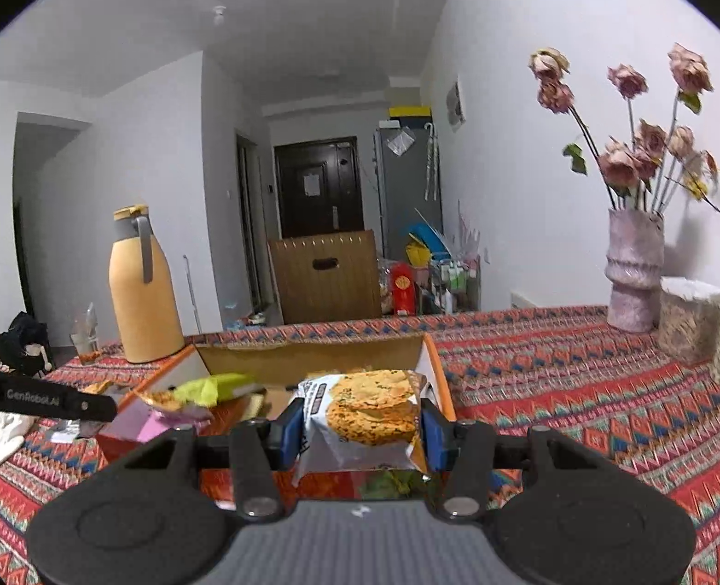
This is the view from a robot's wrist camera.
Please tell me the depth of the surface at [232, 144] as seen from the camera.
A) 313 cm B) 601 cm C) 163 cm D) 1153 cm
A)
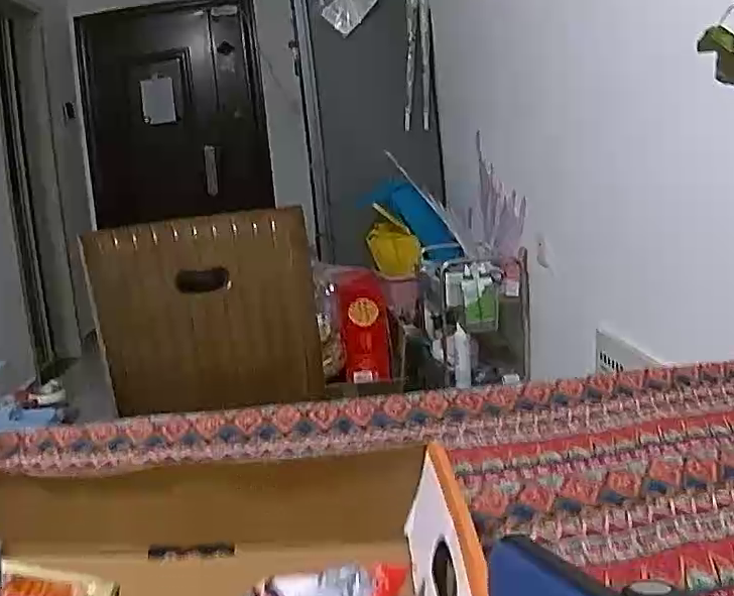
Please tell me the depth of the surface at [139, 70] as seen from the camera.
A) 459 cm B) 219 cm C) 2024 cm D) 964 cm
A)
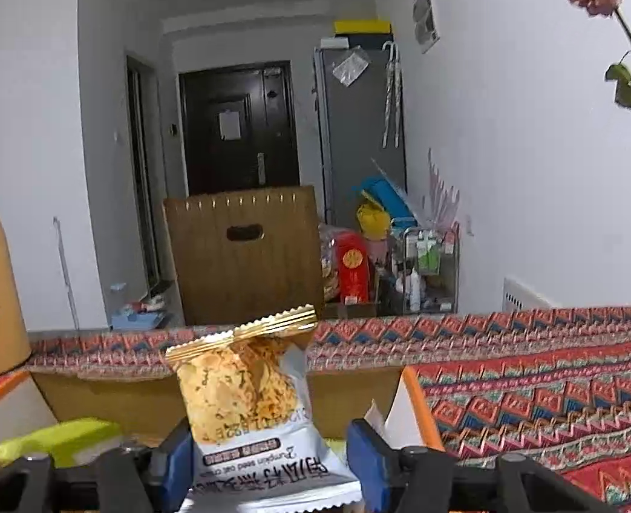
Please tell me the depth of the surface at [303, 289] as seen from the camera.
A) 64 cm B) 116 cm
B)
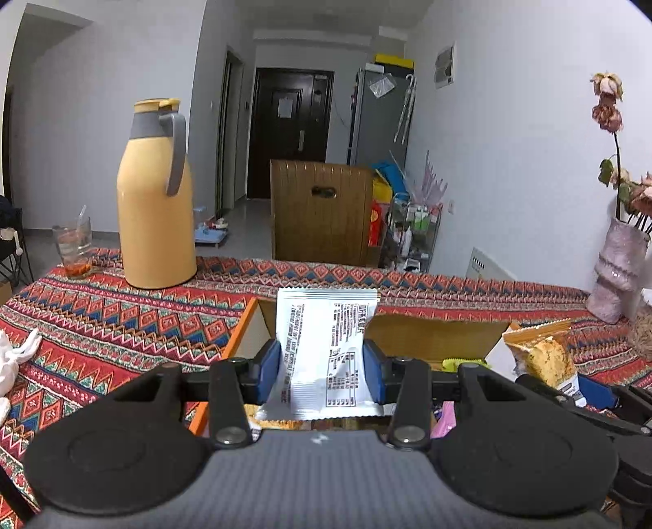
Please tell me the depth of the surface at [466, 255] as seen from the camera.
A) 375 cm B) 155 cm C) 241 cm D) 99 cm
B)
